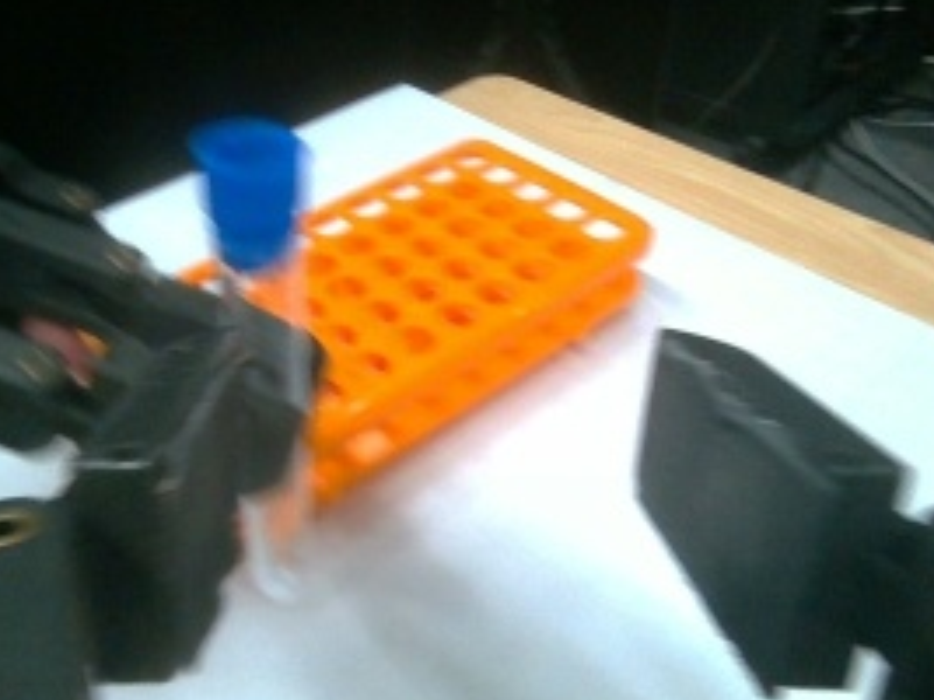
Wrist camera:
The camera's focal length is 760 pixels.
**Question:** How does the blue cap located at (250, 148) compare with the orange rack located at (470, 260) in distance from the camera? Answer closer or farther.
**Answer:** closer

**Question:** Horizontally in the photo, is the path from the orange rack located at (470, 260) to the blue cap located at (250, 148) to the right or to the left?
**Answer:** left

